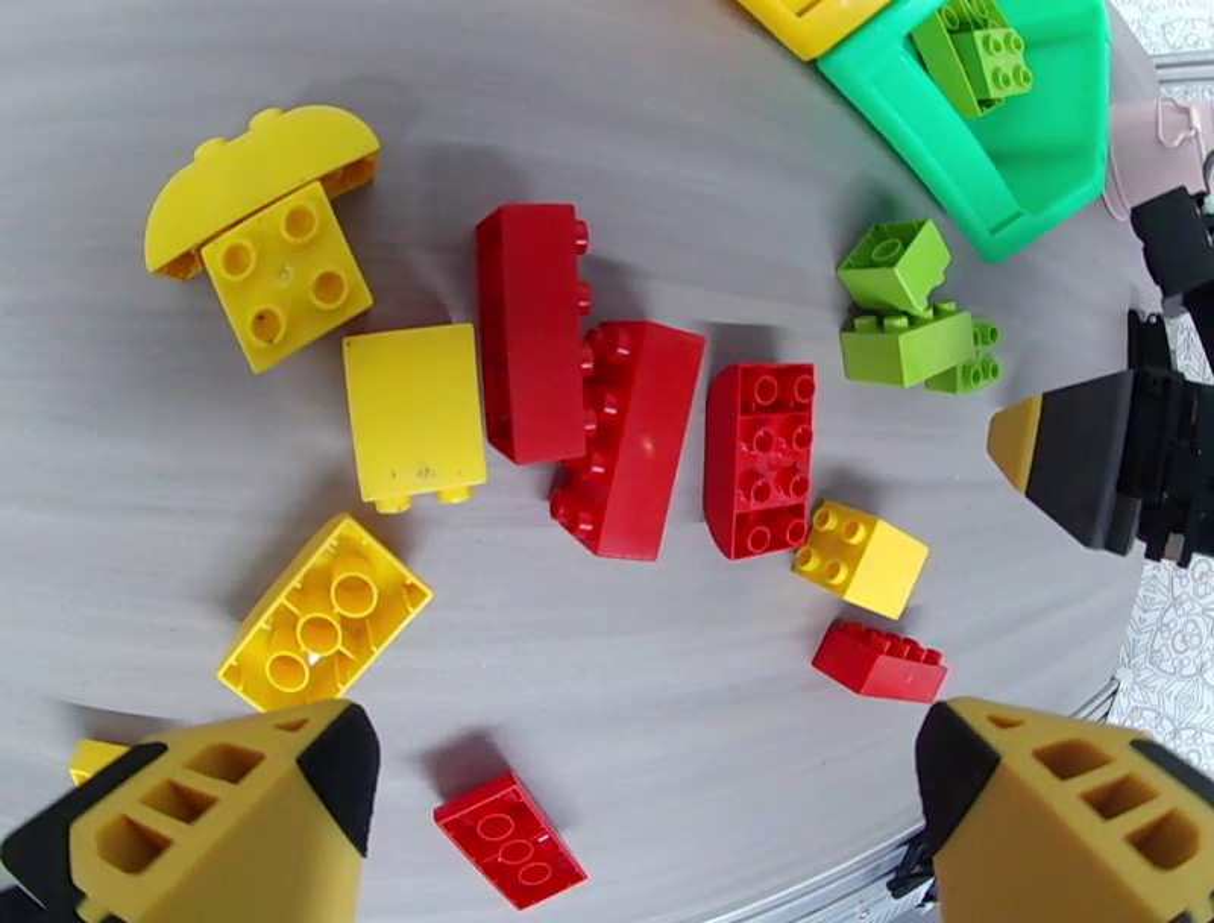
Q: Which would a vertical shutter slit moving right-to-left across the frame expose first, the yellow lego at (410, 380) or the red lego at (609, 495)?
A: The red lego
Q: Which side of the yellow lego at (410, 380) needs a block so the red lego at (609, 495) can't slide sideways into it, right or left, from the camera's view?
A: Right
